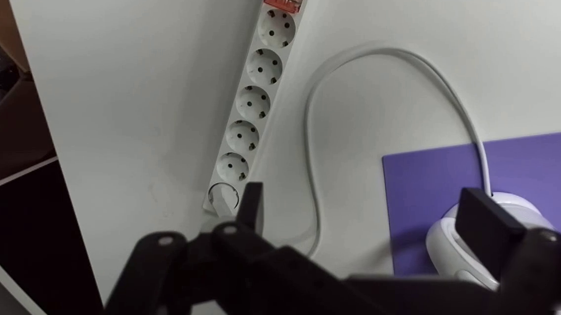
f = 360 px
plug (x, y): (221, 201)
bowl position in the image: not in view
